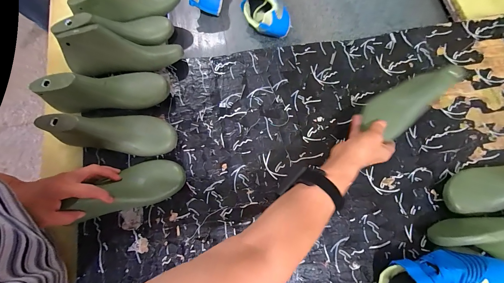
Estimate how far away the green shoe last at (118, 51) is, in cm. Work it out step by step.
Edge pixels: (63, 55), (180, 46)
Physical span ~ 24.5 cm
Apparent span = sqrt((180 - 63)**2 + (55 - 46)**2) = 117 px
Focal length ~ 240 px
Depth = focal length * physical span / apparent span = 240 * 24.5 / 117 = 50.3 cm
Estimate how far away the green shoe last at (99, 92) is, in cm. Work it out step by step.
Edge pixels: (32, 91), (169, 89)
Physical span ~ 27.0 cm
Apparent span = sqrt((169 - 32)**2 + (91 - 89)**2) = 137 px
Depth = focal length * physical span / apparent span = 240 * 27.0 / 137 = 47.3 cm
